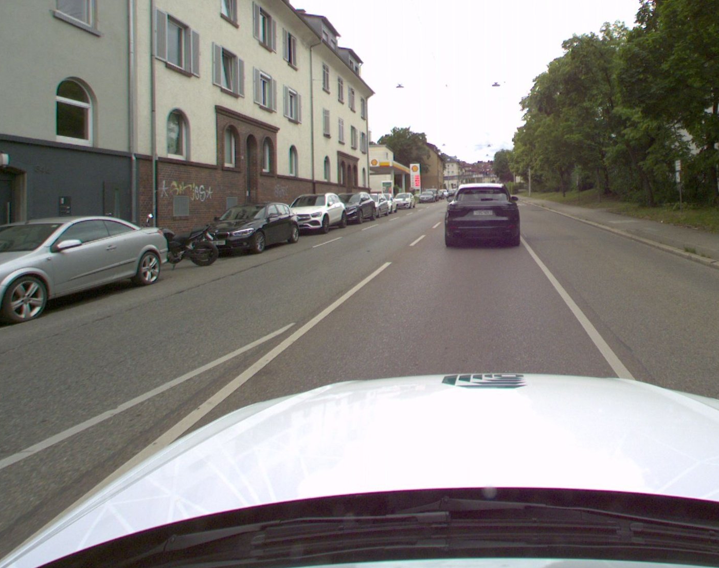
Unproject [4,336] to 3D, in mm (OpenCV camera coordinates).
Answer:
(-4117, 510, 7429)

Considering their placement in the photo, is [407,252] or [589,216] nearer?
[407,252]

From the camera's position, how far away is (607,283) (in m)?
7.31

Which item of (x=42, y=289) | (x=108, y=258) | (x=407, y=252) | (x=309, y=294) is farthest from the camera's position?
(x=407, y=252)

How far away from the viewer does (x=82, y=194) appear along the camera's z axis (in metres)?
14.9

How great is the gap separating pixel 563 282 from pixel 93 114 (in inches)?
539

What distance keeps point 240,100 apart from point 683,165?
18.8 m

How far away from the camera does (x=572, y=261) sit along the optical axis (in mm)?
9568

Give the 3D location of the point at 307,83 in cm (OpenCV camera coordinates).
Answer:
(-311, -1207, 3040)

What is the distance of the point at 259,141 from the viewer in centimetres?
2446

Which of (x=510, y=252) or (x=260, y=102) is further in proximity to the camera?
(x=260, y=102)

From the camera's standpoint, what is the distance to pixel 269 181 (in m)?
25.7

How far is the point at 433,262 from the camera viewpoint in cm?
1018

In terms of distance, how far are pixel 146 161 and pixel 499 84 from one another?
66.7 feet

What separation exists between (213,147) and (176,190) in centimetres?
302

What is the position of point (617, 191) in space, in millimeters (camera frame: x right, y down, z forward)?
(18982, -6315, 33363)

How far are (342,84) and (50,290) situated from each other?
32.6m

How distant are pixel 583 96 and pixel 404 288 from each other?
17.5 meters

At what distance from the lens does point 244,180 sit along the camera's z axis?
23214mm

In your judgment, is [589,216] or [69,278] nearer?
[69,278]

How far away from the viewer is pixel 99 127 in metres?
15.3

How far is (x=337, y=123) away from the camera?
36.5 meters

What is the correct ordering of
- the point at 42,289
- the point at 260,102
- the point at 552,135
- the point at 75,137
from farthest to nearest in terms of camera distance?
the point at 552,135, the point at 260,102, the point at 75,137, the point at 42,289
